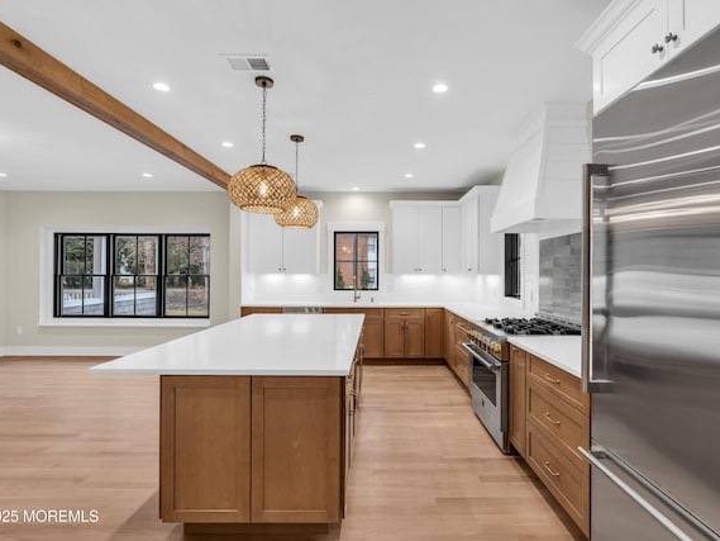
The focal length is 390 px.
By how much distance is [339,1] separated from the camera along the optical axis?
6.50 ft

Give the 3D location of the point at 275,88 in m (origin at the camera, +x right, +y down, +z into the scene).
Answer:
(-0.62, -1.34, 2.90)

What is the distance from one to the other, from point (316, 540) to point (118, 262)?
250 inches

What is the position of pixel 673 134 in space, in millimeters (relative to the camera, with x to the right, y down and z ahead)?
(909, -392, 1087)

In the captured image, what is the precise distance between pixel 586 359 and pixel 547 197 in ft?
5.67

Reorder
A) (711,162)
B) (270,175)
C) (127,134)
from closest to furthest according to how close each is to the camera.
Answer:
(711,162), (270,175), (127,134)

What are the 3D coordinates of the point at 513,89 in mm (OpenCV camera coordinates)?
(1132, -1332, 2821)

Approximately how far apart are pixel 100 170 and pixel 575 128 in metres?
5.63

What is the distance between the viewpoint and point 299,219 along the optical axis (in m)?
3.84

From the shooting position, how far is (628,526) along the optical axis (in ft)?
4.26

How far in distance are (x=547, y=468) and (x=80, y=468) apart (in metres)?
3.13

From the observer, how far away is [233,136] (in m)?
3.94

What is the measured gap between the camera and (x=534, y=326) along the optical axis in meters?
3.14

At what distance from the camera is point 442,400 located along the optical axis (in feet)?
13.4

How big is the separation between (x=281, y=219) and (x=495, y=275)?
9.85 ft

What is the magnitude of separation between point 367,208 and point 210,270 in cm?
280

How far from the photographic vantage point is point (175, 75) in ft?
9.04

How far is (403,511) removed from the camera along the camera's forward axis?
2.25 meters

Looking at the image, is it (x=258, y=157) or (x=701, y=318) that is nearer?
(x=701, y=318)

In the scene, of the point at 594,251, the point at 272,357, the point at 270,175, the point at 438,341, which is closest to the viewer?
the point at 594,251

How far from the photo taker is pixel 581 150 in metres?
2.91

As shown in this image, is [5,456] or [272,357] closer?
[272,357]

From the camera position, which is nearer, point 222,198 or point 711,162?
point 711,162
